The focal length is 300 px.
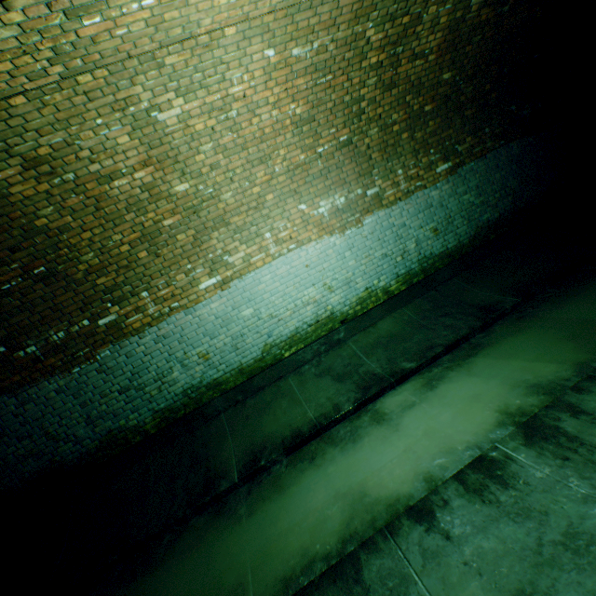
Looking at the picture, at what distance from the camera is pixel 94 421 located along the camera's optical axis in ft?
15.4

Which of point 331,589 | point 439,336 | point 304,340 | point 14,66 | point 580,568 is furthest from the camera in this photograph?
point 304,340

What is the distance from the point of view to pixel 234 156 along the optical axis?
443 cm

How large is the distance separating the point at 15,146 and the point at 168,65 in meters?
1.81

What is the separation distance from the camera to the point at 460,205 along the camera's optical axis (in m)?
6.08

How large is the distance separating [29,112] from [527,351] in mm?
6163

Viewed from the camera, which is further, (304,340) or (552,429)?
(304,340)

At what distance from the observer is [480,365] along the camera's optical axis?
3965 millimetres

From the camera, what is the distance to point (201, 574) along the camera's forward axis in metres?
2.98

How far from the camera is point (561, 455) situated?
7.68 ft

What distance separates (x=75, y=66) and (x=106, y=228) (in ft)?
6.68

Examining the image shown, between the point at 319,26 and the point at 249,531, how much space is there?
19.4 feet

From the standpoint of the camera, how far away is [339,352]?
5.32 metres

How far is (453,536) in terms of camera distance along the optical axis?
85.4 inches

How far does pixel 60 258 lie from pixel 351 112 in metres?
4.90

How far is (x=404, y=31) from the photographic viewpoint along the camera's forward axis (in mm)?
4355

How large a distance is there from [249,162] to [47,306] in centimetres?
363

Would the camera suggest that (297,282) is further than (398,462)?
Yes

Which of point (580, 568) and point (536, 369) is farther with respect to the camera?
point (536, 369)

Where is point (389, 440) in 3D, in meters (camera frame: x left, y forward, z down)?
(-1.07, 3.47, 1.67)

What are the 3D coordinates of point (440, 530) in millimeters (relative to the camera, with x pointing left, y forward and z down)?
(-1081, 2254, 1757)

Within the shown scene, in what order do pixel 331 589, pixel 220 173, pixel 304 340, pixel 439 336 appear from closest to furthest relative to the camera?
pixel 331 589 → pixel 220 173 → pixel 439 336 → pixel 304 340

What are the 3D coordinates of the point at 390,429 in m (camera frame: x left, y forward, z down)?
(-1.13, 3.63, 1.60)
